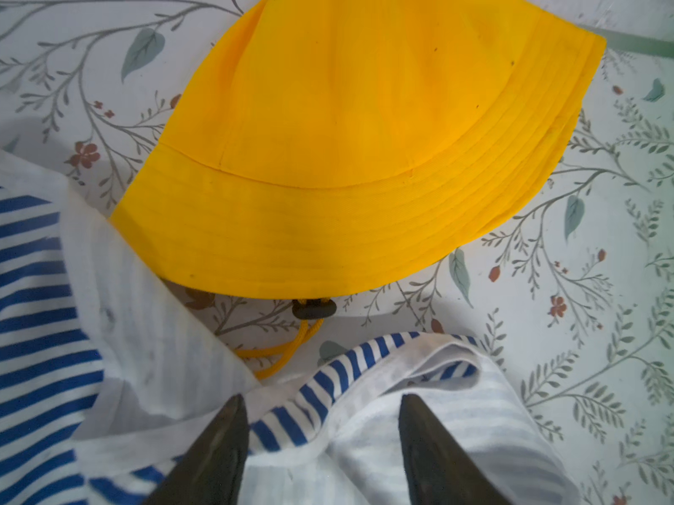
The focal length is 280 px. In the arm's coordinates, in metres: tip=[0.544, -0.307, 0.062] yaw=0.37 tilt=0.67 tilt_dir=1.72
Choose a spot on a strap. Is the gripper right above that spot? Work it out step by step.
Strap: pixel (327, 385)
Going straight down, the gripper lands at: (323, 386)
Gap right in the image ≈ 0.002 m
Gap up in the image ≈ 0.000 m
Image right, in the arm's axes = (cos(yaw), sin(yaw)) = (cos(0.37), sin(0.37)) = (0.932, 0.362)
Image up, in the arm's axes = (-sin(yaw), cos(yaw)) = (-0.362, 0.932)
Move = gap right × image right + gap up × image up = 0.002 × (0.932, 0.362) + 0.000 × (-0.362, 0.932) = (0.002, 0.001) m
New position = tip + move = (0.544, -0.307) + (0.002, 0.001) = (0.546, -0.306) m
Length of the move = √(0.002² + 0.001²) = 0.002 m
Lined up (within 0.02 m)? 0.002 < 0.02, so yes
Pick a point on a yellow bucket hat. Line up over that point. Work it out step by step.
Yellow bucket hat: pixel (363, 153)
Going straight down, the gripper lands at: (323, 386)
Gap right in the image ≈ 0.020 m
Gap up in the image ≈ 0.104 m
Image right, in the arm's axes = (cos(yaw), sin(yaw)) = (cos(0.37), sin(0.37)) = (0.932, 0.362)
Image up, in the arm's axes = (-sin(yaw), cos(yaw)) = (-0.362, 0.932)
Move = gap right × image right + gap up × image up = 0.020 × (0.932, 0.362) + 0.104 × (-0.362, 0.932) = (-0.019, 0.104) m
New position = tip + move = (0.544, -0.307) + (-0.019, 0.104) = (0.525, -0.203) m
Length of the move = √((-0.019)² + 0.104²) = 0.106 m
Lined up to begin with (within 0.02 m)? 0.106 ≥ 0.02, so no
